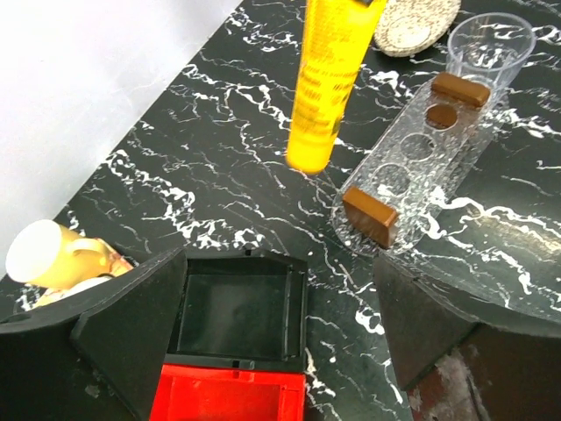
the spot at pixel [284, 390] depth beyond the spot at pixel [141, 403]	235 mm.
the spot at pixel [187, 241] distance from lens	491 mm.
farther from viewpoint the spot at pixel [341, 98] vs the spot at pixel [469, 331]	The spot at pixel [341, 98].
